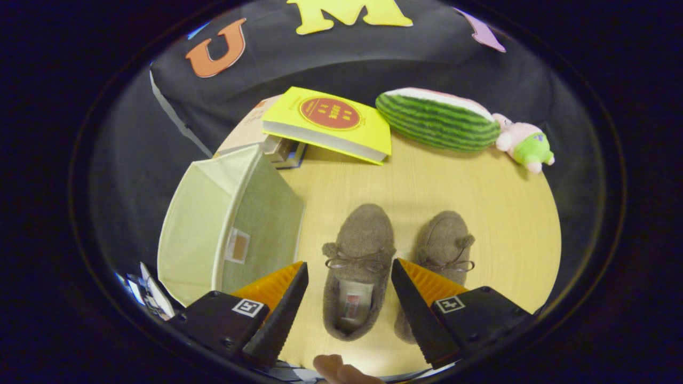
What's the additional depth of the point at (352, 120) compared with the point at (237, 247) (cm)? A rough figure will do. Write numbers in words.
Nineteen centimetres
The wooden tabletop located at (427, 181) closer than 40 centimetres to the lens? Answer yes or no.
Yes
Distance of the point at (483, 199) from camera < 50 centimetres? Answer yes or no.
Yes
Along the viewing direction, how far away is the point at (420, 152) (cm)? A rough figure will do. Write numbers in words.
Thirty-six centimetres
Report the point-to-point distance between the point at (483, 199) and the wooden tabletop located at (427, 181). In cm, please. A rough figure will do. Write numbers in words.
Fourteen centimetres
